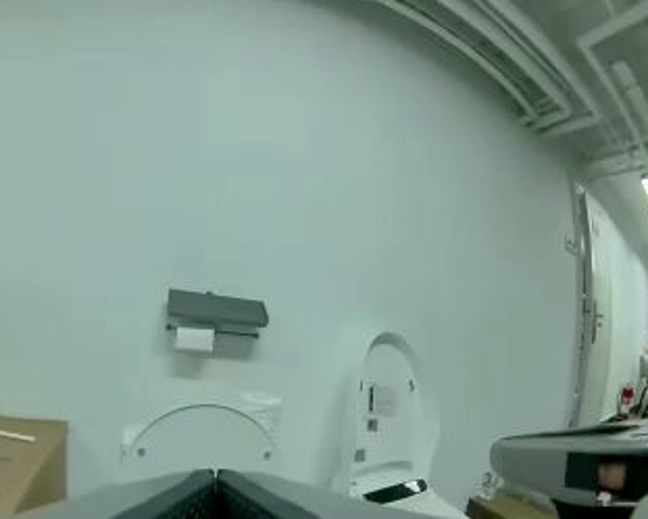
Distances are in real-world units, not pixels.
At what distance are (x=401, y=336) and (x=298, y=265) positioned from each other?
44.8 cm

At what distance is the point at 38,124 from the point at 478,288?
1836 mm

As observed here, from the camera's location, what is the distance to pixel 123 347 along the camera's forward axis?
70.9 cm

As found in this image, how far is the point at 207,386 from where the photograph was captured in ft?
2.69

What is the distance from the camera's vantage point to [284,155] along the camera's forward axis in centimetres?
106.8

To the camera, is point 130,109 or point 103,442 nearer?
point 103,442

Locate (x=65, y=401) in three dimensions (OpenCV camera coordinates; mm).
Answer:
(-674, 377, 593)

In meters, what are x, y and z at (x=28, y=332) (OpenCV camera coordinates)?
(-0.764, 0.173, 0.568)

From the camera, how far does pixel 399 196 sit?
1318mm

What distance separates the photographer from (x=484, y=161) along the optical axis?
5.703ft

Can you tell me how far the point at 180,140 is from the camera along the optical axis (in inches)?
34.87

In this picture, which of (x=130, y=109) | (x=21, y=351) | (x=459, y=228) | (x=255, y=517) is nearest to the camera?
(x=255, y=517)

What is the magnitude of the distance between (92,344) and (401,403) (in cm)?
103.4

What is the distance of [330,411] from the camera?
1027mm

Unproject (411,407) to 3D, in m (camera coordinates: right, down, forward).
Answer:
(0.341, 0.517, 1.113)

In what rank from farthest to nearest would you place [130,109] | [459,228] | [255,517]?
[459,228] > [130,109] > [255,517]

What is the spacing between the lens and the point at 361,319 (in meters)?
1.14

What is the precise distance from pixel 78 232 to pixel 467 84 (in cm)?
212.6

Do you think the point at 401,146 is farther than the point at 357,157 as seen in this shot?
Yes

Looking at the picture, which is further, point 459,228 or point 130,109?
point 459,228

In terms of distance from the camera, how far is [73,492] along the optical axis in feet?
1.79

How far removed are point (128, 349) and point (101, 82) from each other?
85.1 cm

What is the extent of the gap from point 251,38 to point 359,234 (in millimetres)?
840
